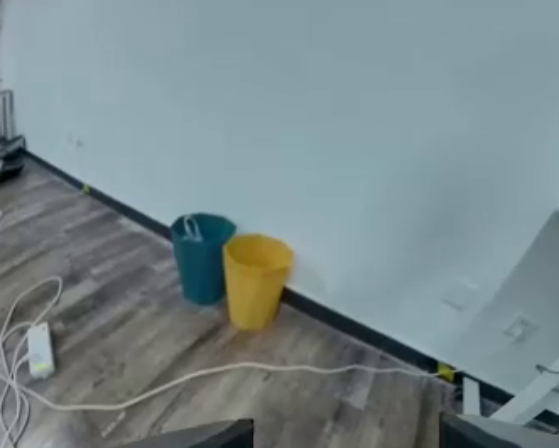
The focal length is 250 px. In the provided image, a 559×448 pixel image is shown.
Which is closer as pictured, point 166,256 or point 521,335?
point 521,335

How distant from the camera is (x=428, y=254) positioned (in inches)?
28.52

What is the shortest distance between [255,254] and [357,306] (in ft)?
1.462

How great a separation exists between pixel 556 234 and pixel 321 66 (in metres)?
0.877

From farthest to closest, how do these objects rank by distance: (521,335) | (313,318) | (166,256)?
(166,256)
(313,318)
(521,335)

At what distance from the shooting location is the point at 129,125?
1.411 metres

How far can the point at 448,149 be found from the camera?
0.638 m

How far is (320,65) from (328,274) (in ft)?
2.371

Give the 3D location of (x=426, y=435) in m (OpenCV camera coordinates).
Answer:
(0.464, 0.689, 0.561)

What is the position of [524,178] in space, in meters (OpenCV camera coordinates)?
(0.653, -0.174, 0.526)

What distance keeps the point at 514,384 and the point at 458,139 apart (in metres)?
0.948

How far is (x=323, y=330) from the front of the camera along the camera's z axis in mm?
984

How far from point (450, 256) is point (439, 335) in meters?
0.322

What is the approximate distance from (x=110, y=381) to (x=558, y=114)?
5.006 feet

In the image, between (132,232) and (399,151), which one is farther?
(132,232)

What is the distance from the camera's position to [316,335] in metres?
0.954

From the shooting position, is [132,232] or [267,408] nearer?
[267,408]

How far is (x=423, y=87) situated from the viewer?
0.644 meters

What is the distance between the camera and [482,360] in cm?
66.3

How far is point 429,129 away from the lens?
0.657 meters

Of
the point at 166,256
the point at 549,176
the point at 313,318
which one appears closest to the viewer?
the point at 549,176

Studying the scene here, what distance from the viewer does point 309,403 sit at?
2.231 ft

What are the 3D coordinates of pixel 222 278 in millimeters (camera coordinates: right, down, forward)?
(-234, 209, 1032)
